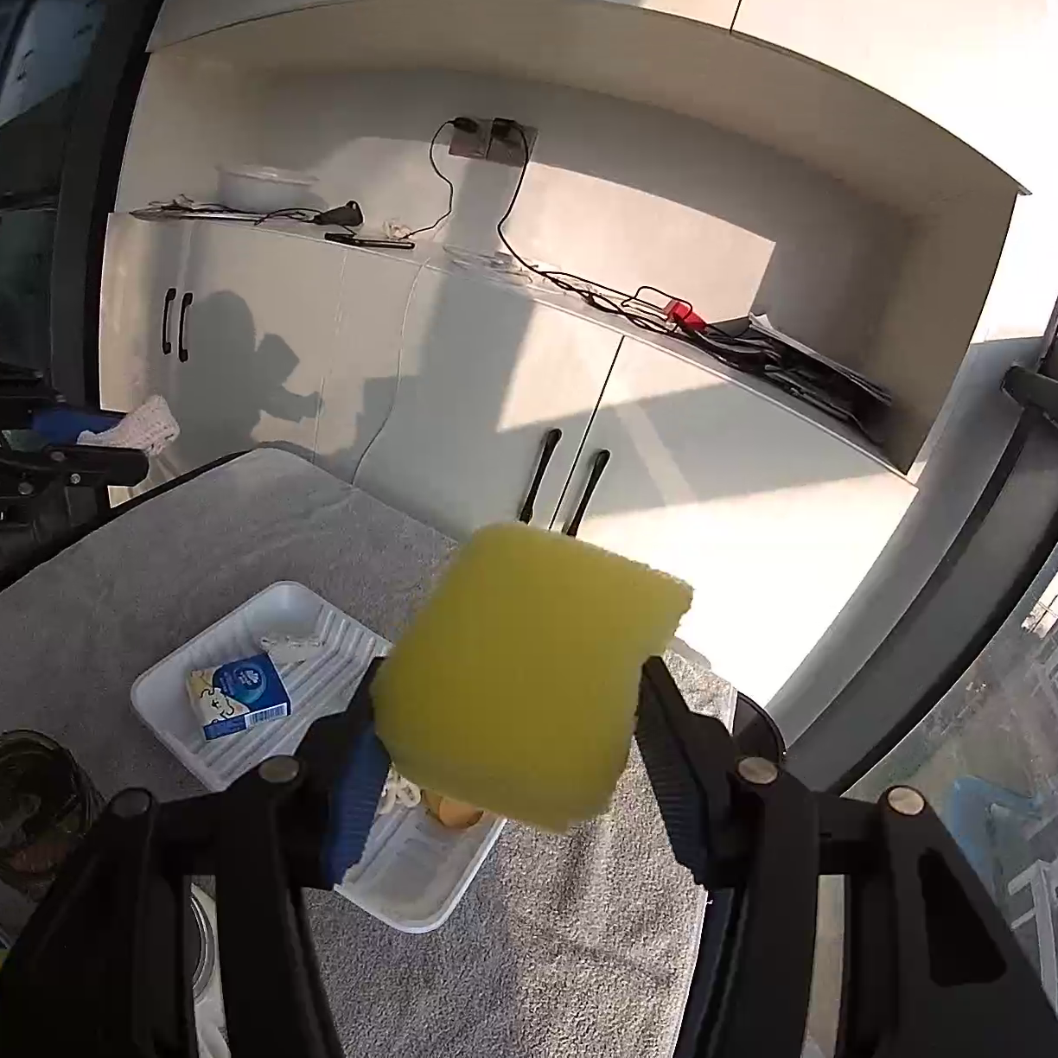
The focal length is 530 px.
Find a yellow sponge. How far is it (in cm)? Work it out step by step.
Location: (506, 700)
Edges: (410, 626), (633, 717)
Span in the image = √((633 - 410)² + (717 - 626)²) = 241 px
Physical span ≈ 4.9 cm
Depth = focal length · physical span / span in the image = 530 · 4.9 / 241 = 10.8 cm
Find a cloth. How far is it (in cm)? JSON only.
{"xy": [568, 950], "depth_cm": 27.7}
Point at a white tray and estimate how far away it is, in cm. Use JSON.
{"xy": [415, 869], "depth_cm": 30.3}
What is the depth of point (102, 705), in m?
0.307
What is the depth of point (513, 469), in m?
0.660
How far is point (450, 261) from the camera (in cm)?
65.2
